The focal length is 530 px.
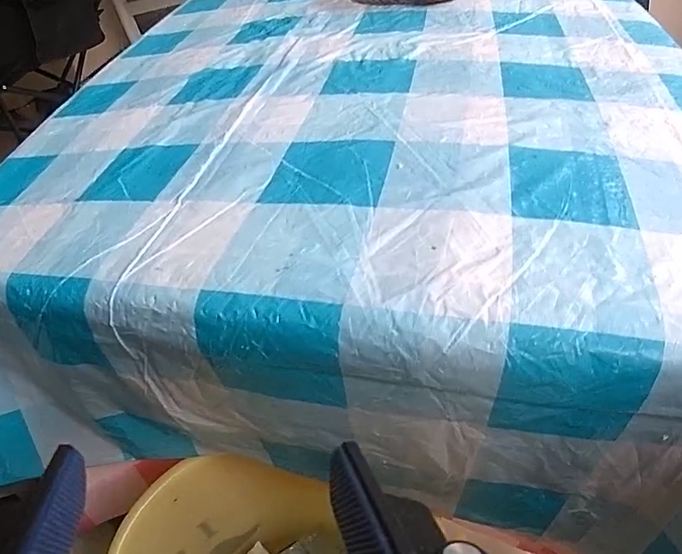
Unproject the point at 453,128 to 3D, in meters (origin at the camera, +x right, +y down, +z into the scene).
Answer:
(0.058, -0.073, 0.252)

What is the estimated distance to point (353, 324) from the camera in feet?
0.559

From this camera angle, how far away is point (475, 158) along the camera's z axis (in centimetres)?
23.0

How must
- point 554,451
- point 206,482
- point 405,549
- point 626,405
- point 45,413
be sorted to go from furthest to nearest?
point 206,482
point 45,413
point 554,451
point 626,405
point 405,549

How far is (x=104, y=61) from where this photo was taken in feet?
4.844

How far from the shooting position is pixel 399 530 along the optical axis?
0.275 feet

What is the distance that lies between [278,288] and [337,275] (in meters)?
0.021

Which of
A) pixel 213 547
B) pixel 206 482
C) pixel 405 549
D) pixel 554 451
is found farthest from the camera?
pixel 213 547

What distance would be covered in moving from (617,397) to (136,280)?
0.183m

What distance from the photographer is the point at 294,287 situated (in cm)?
18.1

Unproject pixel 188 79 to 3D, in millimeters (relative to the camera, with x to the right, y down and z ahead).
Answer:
(-105, -148, 357)

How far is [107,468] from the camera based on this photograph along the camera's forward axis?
0.337m

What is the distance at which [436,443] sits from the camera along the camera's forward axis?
20.6 cm

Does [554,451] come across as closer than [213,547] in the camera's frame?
Yes

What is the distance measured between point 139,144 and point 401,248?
0.185 m

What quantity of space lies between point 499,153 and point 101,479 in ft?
1.122

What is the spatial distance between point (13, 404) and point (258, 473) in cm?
18.4

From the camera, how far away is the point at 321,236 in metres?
0.203

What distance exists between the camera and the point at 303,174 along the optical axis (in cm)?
23.9

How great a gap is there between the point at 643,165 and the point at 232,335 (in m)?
0.198

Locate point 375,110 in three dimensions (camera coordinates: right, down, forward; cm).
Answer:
(2.1, -8.9, 27.6)

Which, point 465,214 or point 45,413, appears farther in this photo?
point 45,413

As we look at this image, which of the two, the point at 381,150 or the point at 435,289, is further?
the point at 381,150
